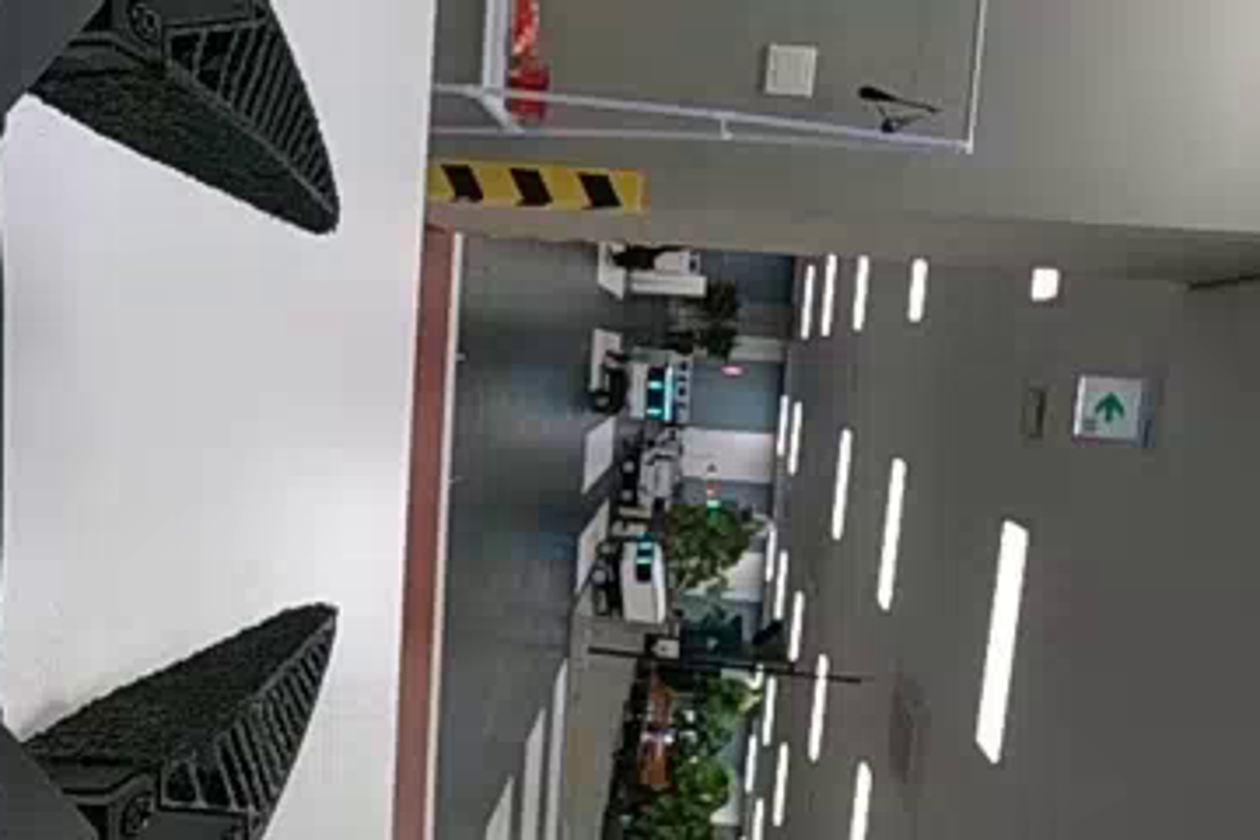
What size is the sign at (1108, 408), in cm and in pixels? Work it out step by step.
True size ≈ 25.1 cm
Edge pixels: (1076, 406), (1145, 411)
Size in the image = √((1145 - 1076)² + (411 - 406)²) = 69 px
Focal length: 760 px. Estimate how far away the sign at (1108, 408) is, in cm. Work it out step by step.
Depth = focal length × true size / size in the image = 760 × 25.1 / 69 = 276.5 cm
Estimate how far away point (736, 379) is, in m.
12.00
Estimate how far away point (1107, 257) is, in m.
2.29
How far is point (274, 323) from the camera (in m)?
0.36
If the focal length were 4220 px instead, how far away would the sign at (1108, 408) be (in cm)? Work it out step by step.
Depth = focal length × true size / size in the image = 4220 × 25.1 / 69 = 1535.1 cm
